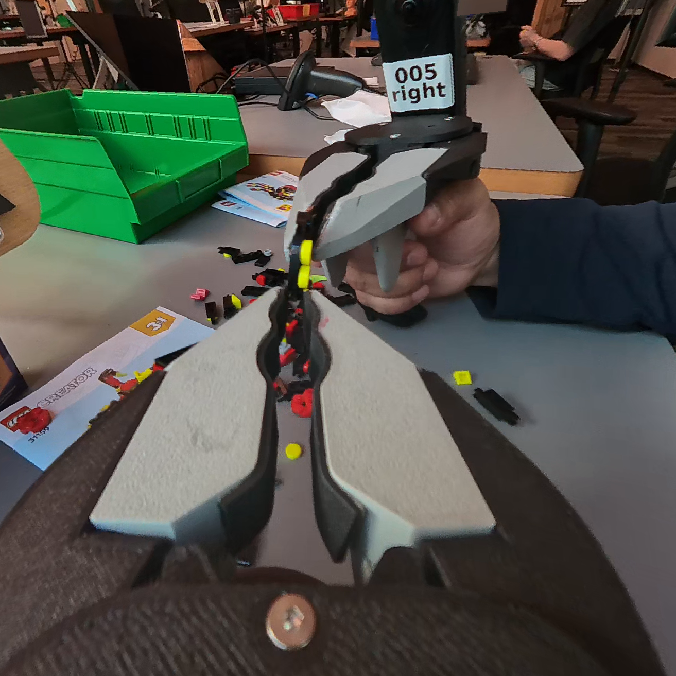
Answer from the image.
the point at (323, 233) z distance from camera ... 16.1 cm
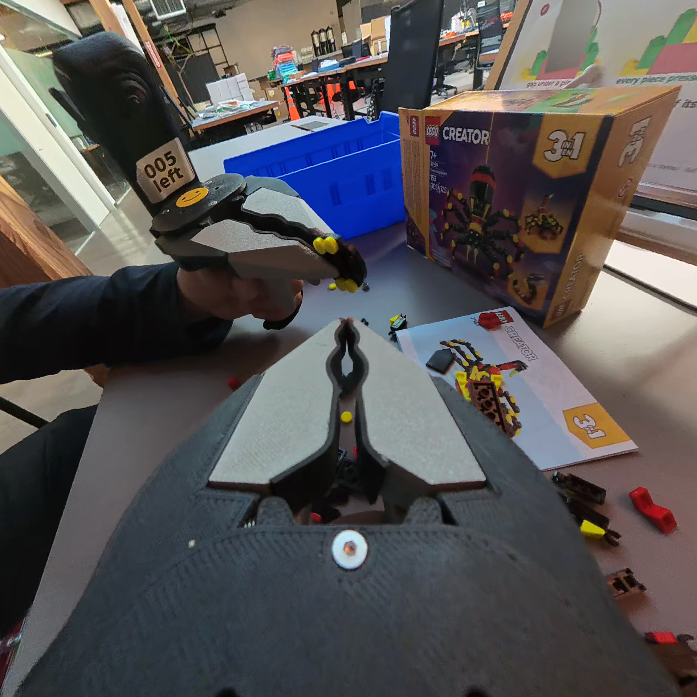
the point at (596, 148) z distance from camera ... 15.0 cm
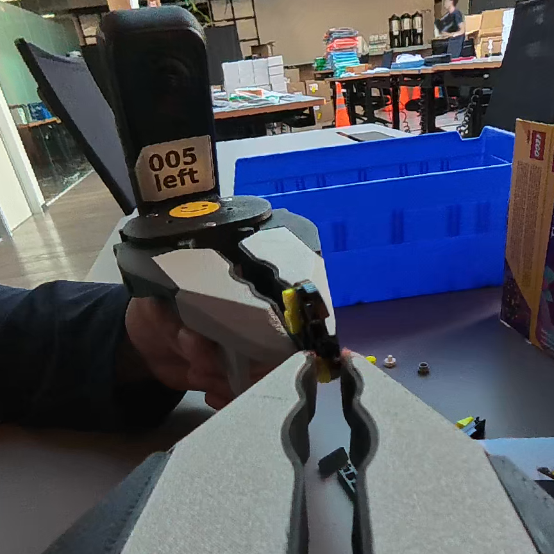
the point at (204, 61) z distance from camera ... 26.9 cm
